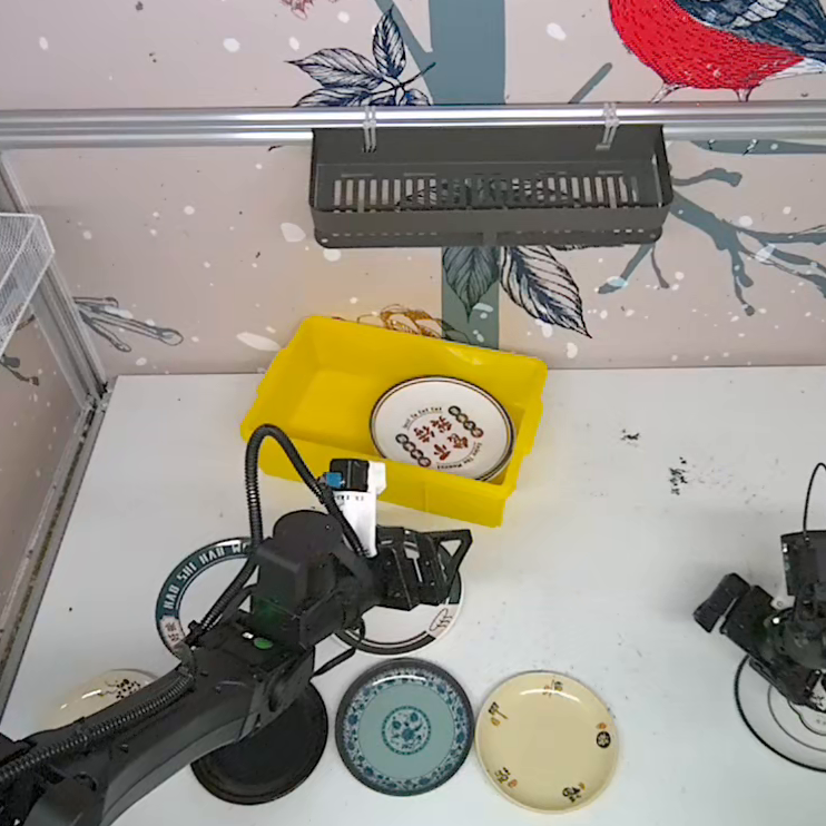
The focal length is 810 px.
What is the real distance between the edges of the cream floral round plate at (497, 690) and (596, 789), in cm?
14.3
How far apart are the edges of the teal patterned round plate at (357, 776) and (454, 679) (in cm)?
14.7
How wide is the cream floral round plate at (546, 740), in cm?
15.8
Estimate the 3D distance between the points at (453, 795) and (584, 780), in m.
0.139
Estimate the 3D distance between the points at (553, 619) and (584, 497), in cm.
19.8
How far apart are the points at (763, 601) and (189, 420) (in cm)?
83.8
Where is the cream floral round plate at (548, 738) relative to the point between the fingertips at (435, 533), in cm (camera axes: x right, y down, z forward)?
12.2, 22.5, 3.2
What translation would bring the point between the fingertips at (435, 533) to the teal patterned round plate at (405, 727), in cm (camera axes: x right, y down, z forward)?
-3.3, 21.8, 4.6
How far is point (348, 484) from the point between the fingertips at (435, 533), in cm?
13.4
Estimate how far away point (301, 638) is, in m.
0.668
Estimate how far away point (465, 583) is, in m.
1.003
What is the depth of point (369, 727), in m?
0.890
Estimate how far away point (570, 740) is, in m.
0.874
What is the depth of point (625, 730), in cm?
88.8
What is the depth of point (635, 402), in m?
1.223
